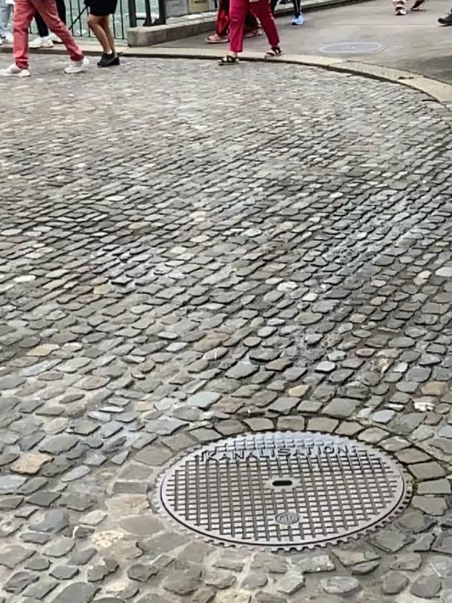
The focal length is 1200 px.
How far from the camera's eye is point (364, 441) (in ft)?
11.8

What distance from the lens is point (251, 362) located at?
4197mm

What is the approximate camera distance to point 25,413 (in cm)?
387

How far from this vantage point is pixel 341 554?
2.99 m

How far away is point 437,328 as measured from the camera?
4412mm

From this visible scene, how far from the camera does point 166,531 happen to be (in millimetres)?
3132
